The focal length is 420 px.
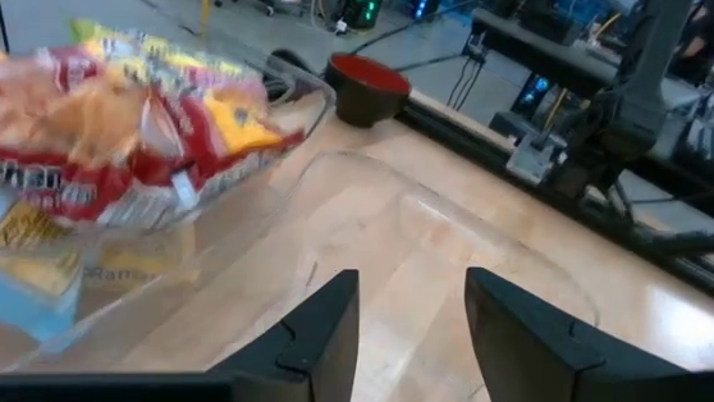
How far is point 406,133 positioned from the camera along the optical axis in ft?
1.917

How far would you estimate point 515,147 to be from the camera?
66.2 centimetres

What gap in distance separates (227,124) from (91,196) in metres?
0.069

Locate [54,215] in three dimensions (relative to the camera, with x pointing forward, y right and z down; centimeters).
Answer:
(17.5, -12.6, 0.6)

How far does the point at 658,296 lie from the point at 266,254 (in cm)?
43.8

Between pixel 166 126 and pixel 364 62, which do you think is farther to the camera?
pixel 364 62

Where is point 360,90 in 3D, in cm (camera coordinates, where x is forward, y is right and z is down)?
(49.9, 0.4, -13.3)

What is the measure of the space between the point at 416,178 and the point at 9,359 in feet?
1.267

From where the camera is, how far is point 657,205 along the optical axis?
2.202ft

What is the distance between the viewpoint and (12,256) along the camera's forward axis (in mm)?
175

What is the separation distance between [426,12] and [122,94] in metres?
5.631

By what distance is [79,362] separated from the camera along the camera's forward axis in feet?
0.687

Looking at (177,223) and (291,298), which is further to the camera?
(291,298)

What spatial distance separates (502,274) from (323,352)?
358mm

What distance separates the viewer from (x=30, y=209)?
176mm

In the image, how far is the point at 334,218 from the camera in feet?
1.229

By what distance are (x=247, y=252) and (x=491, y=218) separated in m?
0.287

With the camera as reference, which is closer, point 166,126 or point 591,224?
point 166,126

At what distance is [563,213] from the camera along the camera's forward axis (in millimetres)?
541

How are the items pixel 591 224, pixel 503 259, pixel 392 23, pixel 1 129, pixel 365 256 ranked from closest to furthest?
pixel 1 129, pixel 365 256, pixel 503 259, pixel 591 224, pixel 392 23

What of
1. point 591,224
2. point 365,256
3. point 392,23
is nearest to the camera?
point 365,256

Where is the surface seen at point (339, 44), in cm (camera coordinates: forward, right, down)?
(387.1, -15.7, -145.5)

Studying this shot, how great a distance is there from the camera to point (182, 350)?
0.762 feet
